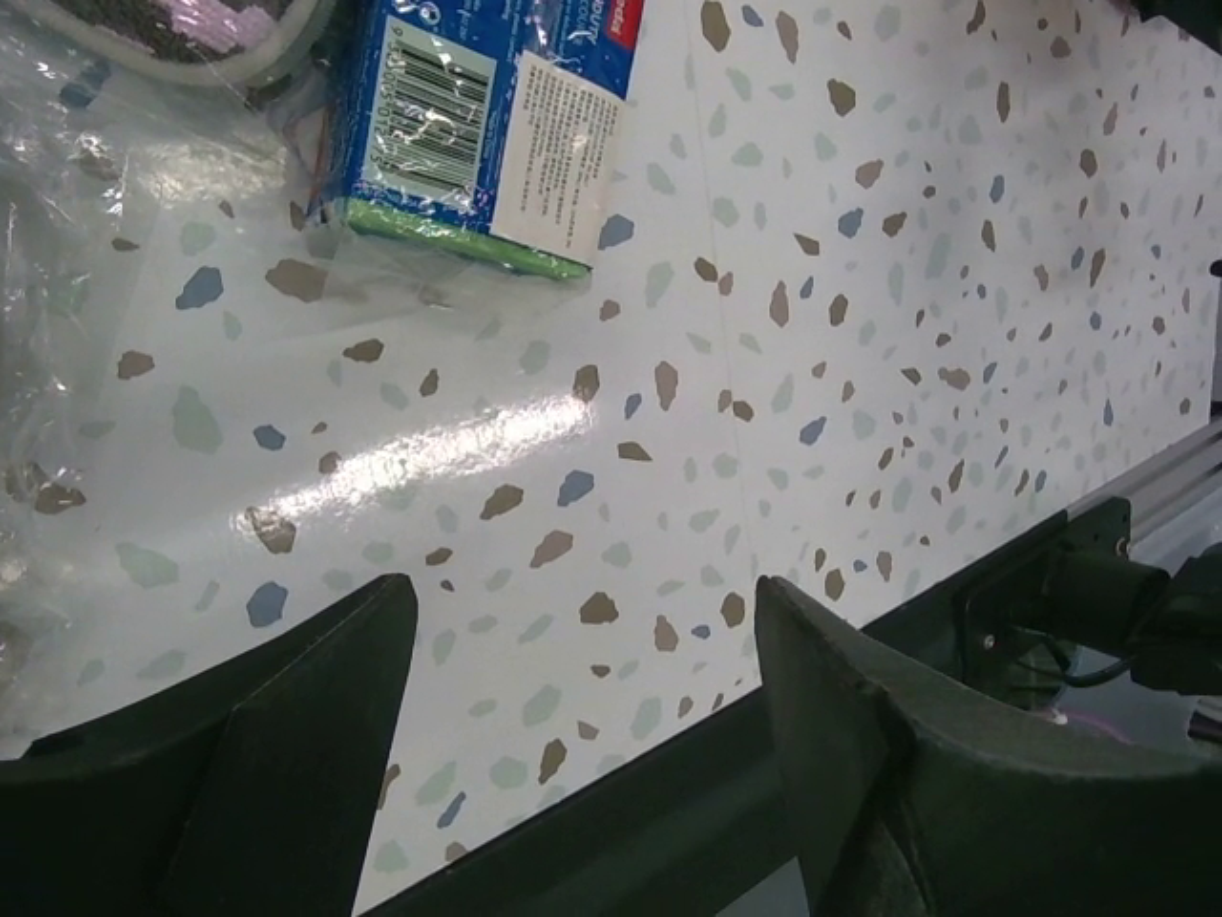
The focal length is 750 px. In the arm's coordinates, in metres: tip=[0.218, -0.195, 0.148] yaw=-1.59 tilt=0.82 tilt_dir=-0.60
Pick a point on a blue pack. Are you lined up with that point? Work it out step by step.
Blue pack: pixel (478, 115)
Going straight down, the gripper lands at: (396, 472)
Offset right in the picture ≈ 0.009 m
Offset up in the picture ≈ 0.105 m
Picture right, in the arm's axes = (cos(yaw), sin(yaw)) = (cos(-1.59), sin(-1.59)) = (-0.019, -1.000)
Picture up, in the arm's axes = (-sin(yaw), cos(yaw)) = (1.000, -0.019)
Move = offset right × picture right + offset up × picture up = 0.009 × (-0.019, -1.000) + 0.105 × (1.000, -0.019) = (0.105, -0.011) m
New position = tip + move = (0.218, -0.195) + (0.105, -0.011) = (0.323, -0.206) m
Distance to move = √(0.105² + (-0.011)²) = 0.106 m
Lined up (within 0.02 m)? 0.106 ≥ 0.02, so no
